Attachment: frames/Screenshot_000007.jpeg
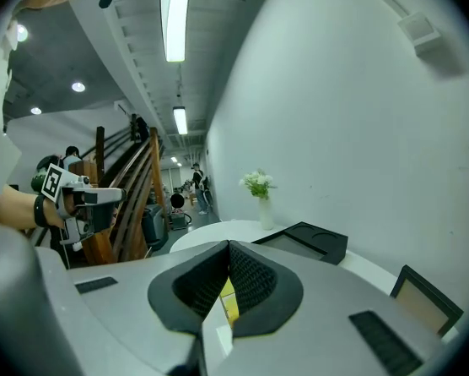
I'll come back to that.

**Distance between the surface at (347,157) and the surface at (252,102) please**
About 765 mm apart.

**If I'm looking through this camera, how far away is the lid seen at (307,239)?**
369 mm or so.

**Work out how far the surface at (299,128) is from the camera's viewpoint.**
It's about 506 mm away.

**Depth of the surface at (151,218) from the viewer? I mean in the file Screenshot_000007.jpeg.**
Roughly 1784 mm from the viewpoint.

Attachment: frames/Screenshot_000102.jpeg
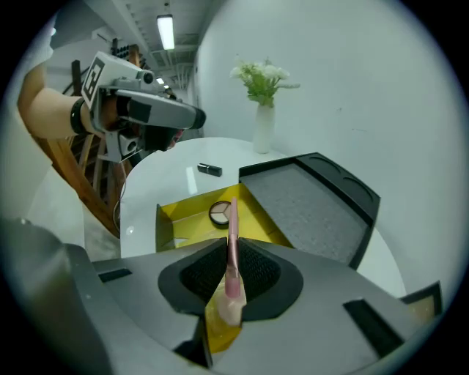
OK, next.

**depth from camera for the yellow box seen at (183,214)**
It's 187 mm away.

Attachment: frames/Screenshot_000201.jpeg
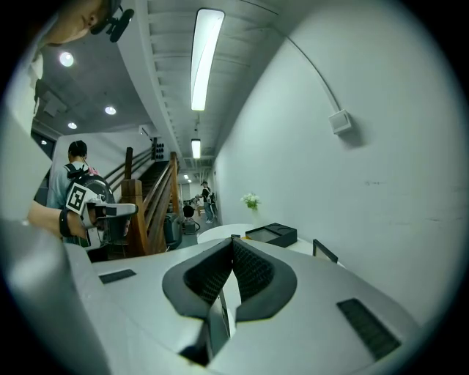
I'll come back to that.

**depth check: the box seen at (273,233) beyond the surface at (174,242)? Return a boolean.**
False

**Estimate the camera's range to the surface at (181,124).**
I'd estimate 2045 mm.

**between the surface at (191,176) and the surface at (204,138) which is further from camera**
The surface at (191,176) is further away.

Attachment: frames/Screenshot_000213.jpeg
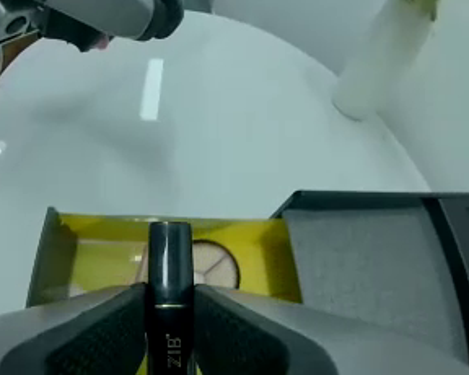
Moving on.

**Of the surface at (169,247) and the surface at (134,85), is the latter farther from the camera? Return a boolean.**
True

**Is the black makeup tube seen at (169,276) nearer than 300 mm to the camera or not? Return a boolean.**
True

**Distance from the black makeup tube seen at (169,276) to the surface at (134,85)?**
About 248 mm, straight-line.

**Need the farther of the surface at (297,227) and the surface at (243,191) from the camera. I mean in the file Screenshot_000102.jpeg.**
The surface at (243,191) is farther.

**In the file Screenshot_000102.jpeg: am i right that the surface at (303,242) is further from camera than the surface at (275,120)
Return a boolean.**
False

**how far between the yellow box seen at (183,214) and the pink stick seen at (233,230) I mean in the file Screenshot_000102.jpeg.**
Around 110 mm, point to point.

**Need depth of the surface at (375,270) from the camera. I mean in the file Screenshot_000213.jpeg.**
I'd say 152 mm.

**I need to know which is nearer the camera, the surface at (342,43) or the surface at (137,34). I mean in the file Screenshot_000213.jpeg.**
The nearer one is the surface at (137,34).

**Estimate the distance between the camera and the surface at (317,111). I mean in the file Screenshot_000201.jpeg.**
Roughly 432 mm from the viewpoint.

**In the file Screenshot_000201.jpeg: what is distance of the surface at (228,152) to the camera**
I'd say 2017 mm.

